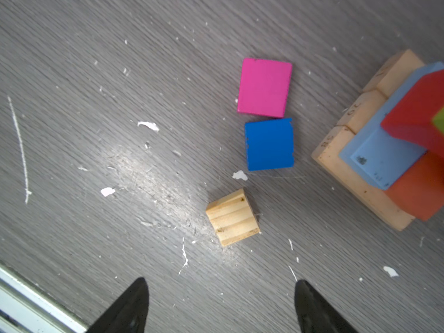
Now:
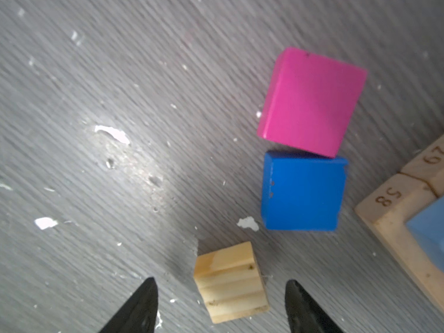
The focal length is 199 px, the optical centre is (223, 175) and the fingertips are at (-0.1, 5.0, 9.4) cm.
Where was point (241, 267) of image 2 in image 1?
[236, 200]
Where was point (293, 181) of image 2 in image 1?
[260, 136]
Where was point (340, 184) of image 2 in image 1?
[290, 134]
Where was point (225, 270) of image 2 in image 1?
[226, 204]
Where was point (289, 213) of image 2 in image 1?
[261, 157]
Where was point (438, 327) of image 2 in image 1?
[398, 245]
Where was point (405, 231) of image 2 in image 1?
[340, 160]
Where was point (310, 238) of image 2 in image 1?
[284, 181]
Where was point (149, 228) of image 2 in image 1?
[174, 187]
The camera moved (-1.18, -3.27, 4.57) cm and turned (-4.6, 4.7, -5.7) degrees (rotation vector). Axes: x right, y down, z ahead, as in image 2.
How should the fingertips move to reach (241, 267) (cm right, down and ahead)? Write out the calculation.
Same point in image 1: (236, 200)
Lens distortion: small
Without the rotation = (236, 200) rotated by (4.6, -4.7, 5.7) degrees = (218, 184)
Disparity in y = 184 - 267 = -83 px
Pixels from centre = 184 - 175 = 9 px
Depth = (focal length * move down - pixels from centre * move ahead) / disparity = (199 * (-3.27) - 9 * 4.57) / (-83) = (-650.73 - 41.13) / (-83) = -691.86 / (-83) = 8.3 cm
Right of the camera ≈ 0.7 cm
Down from the camera ≈ 3.6 cm
Offset = (right, down, depth) - fingertips = (0.7, 3.6, 8.3) - (-0.1, 5.0, 9.4) = (0.8, -1.4, -1.1) cm
Would the fingertips close on that exact spot? maybe
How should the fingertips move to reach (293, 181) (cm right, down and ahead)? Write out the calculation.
Same point in image 1: (260, 136)
Lens distortion: small
Without the rotation = (260, 136) rotated by (4.6, -4.7, 5.7) degrees = (248, 123)
Disparity in y = 123 - 181 = -58 px
Pixels from centre = 123 - 175 = -52 px
Depth = (focal length * move down - pixels from centre * move ahead) / disparity = (199 * (-3.27) - (-52) * 4.57) / (-58) = (-650.73 - (-237.64)) / (-58) = -413.09 / (-58) = 7.1 cm
Right of the camera = (x - centre x) * depth / focal length = (293 - 223) * 7.1 / 199 = 2.5 cm
Down from the camera = (y - centre y) * depth / focal length = (181 - 175) * 7.1 / 199 = 0.2 cm
Offset = (right, down, depth) - fingertips = (2.5, 0.2, 7.1) - (-0.1, 5.0, 9.4) = (2.6, -4.8, -2.3) cm
Would the fingertips close on that exact spot? no
